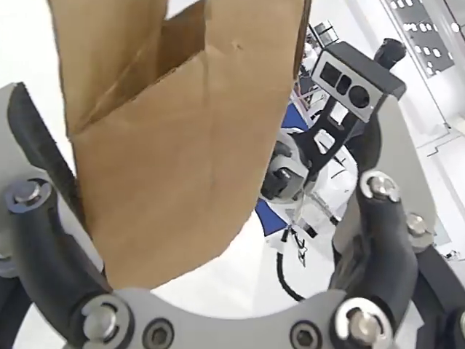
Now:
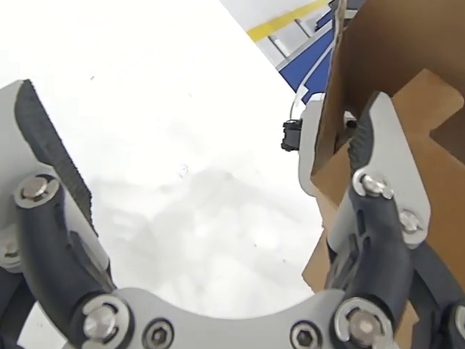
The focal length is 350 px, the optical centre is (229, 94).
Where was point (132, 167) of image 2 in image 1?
hidden
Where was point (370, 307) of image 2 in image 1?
on the gripper
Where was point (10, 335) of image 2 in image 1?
on the gripper
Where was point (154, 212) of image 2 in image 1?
hidden
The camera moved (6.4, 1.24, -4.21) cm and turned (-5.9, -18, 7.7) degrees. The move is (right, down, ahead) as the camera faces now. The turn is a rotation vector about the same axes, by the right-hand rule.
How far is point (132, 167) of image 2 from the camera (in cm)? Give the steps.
Same point in image 1: hidden, so can't triangulate
Depth ≈ 41.1 cm
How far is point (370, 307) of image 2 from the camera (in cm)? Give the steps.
Same point in image 1: it moves with the camera, so can't triangulate
Depth ≈ 6.1 cm
